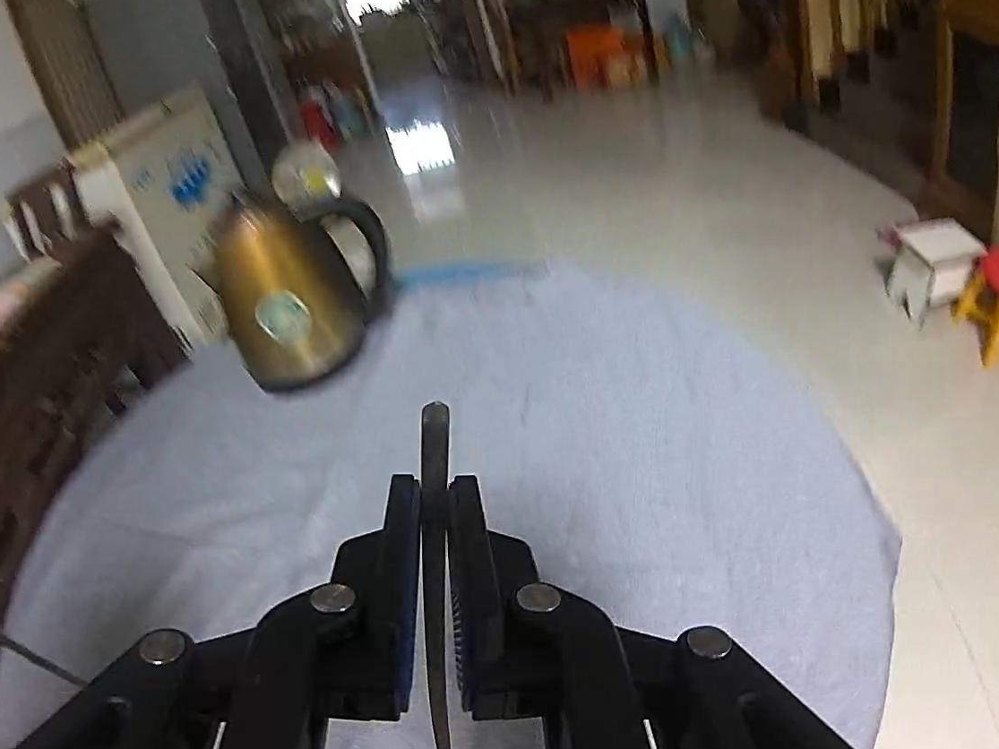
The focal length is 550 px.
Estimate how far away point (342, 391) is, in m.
0.625
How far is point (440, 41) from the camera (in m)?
4.263
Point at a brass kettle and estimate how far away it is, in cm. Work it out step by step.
Pixel: (295, 304)
Endpoints: (263, 198), (348, 361)
Size in the image = sqrt((348 - 263)^2 + (361 - 198)^2) = 184 px
Actual size ≈ 20.8 cm
Distance = focal length * actual size / size in the image = 550 * 20.8 / 184 = 62.2 cm
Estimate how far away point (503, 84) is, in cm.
409.3
